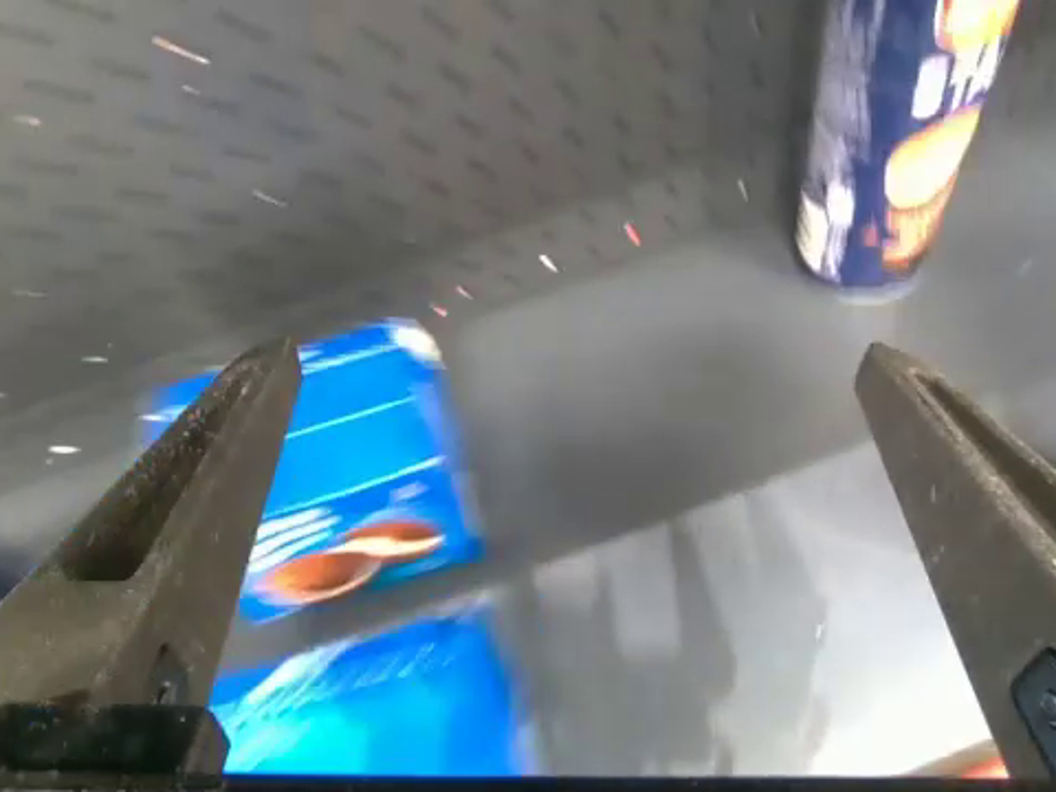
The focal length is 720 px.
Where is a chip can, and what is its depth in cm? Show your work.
Position in the image: (896, 133)
Endpoints: (810, 127), (966, 149)
Apparent size = sqrt((966 - 810)**2 + (149 - 127)**2) = 158 px
Physical size ~ 6.7 cm
Depth = focal length * physical size / apparent size = 720 * 6.7 / 158 = 30.5 cm
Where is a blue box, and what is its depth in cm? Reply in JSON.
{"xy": [346, 485], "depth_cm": 26.7}
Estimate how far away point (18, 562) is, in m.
0.368
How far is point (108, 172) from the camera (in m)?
0.305
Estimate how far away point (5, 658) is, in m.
0.068
